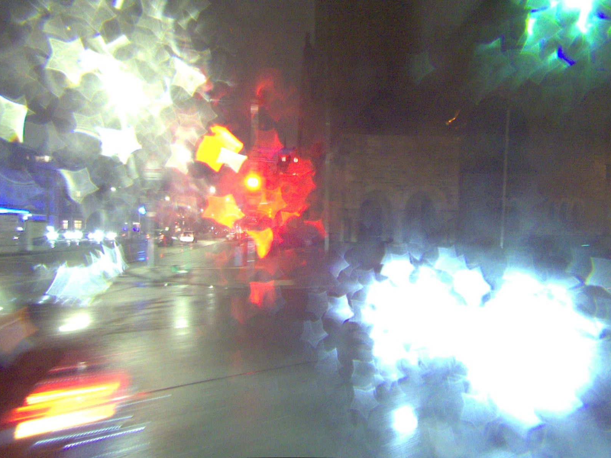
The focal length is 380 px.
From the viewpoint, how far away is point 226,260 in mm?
17148

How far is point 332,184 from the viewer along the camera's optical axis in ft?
88.4

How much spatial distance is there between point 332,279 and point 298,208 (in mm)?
26429

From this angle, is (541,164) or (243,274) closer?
(243,274)

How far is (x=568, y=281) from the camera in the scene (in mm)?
4266

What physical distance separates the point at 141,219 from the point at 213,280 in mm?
8658

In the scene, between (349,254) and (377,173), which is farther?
(377,173)

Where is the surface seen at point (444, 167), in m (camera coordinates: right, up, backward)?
(8.21, 3.48, -22.61)

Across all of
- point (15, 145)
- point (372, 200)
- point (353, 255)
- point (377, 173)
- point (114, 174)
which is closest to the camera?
point (114, 174)

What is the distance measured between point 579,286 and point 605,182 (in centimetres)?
3711

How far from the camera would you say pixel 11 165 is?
2985 inches

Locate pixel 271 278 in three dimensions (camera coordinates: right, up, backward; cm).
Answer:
(-108, -151, -1180)

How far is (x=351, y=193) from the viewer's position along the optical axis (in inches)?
866

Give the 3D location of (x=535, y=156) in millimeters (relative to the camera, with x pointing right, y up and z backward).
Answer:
(18653, 5691, -31319)

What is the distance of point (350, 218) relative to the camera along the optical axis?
22.1m

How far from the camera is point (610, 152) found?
33070 mm

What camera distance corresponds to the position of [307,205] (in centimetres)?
3739

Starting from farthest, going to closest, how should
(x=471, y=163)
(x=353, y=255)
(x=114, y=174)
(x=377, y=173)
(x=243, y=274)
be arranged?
(x=471, y=163) > (x=377, y=173) > (x=353, y=255) > (x=114, y=174) > (x=243, y=274)

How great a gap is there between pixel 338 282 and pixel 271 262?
5.47m

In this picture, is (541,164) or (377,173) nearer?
(377,173)

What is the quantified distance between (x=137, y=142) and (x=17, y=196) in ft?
272

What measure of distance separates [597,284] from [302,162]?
41068 millimetres

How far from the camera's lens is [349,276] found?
11565 mm
